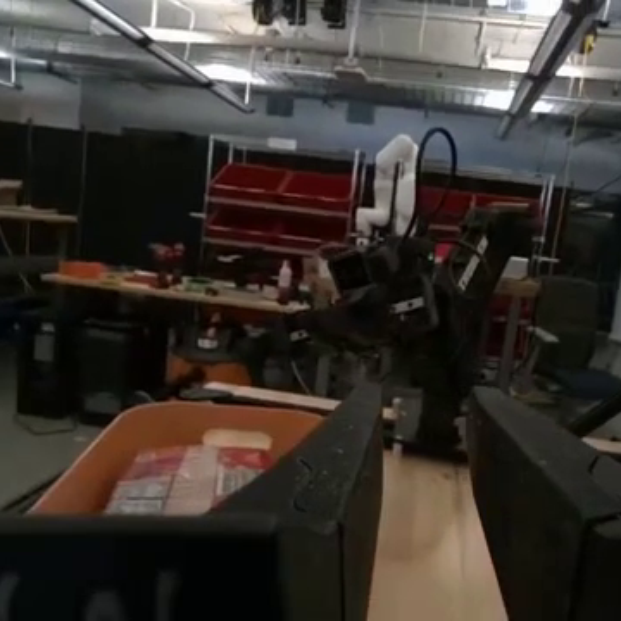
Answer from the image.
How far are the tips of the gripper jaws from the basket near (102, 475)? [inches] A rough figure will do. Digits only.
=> 15
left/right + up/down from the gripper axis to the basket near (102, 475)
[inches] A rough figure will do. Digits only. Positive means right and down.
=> [-8, 8]
